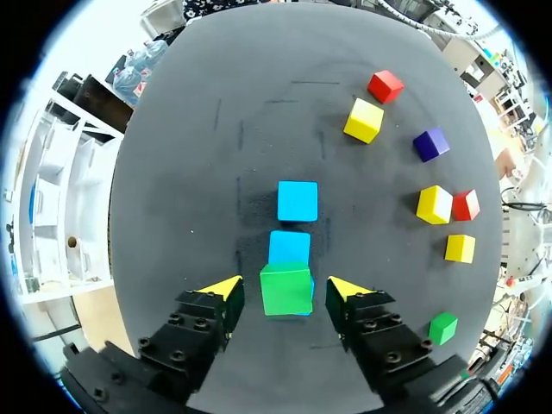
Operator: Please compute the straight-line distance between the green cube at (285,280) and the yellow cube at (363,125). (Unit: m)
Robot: approx 0.147 meters
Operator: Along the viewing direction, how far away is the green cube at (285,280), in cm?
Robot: It's 10.3 centimeters away.
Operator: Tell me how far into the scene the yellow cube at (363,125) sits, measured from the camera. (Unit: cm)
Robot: 14.4 centimeters.
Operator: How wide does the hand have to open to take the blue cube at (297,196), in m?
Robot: Roughly 0.029 meters.
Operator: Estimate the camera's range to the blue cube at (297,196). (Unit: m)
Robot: 0.137 meters from the camera.
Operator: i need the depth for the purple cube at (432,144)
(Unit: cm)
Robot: Looks like 13.7 centimeters.
